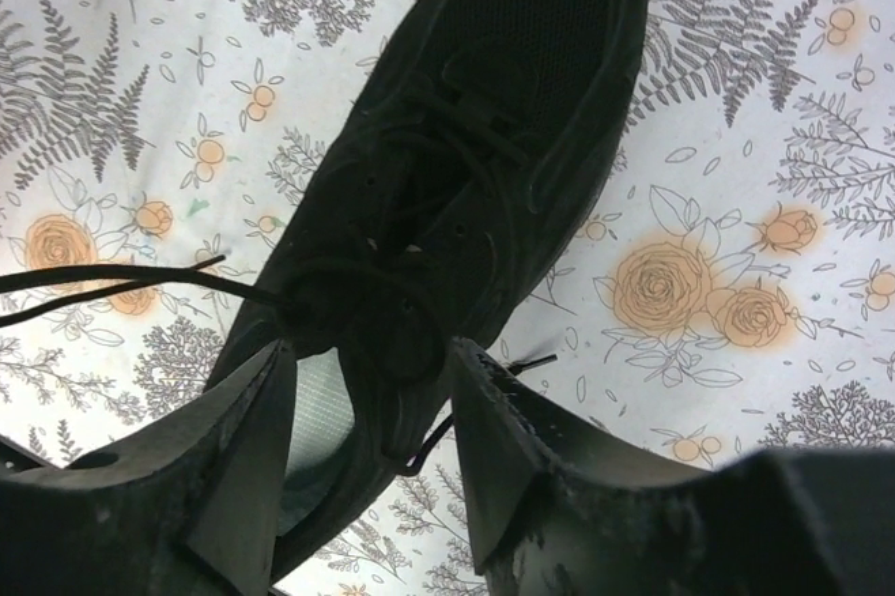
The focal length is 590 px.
How should I move, left or right, to get my gripper in line with the shoe near column 463, row 173? Tell me briefly.
=> Right, no doubt.
In the direction the gripper is pointing, how far off is the shoe near column 463, row 173, in cm? Tell me briefly.
=> Something like 6.4 centimeters.
